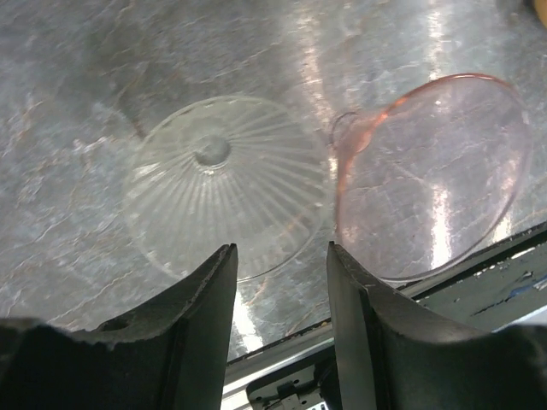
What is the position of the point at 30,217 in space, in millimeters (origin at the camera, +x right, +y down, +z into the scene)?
(-148, 8, 227)

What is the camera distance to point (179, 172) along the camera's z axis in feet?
0.79

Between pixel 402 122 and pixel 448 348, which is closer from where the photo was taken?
pixel 448 348

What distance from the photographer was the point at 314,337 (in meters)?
0.36

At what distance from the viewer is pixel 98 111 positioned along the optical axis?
21.1 centimetres

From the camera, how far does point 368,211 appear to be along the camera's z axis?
304 mm

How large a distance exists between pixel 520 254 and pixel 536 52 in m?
0.22

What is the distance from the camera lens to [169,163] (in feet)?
0.78

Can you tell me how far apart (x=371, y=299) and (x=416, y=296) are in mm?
330

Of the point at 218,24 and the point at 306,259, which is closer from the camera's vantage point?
the point at 218,24

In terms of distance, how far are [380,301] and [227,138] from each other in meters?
0.18

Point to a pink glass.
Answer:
(439,171)

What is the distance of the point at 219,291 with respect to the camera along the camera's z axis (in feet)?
0.35

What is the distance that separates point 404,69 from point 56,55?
0.696 ft

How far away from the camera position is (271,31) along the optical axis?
0.711ft

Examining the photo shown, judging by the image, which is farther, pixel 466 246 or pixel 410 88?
pixel 466 246

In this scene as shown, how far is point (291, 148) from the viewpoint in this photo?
25.6cm

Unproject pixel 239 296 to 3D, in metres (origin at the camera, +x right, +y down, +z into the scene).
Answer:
(-0.028, 0.076, 0.307)
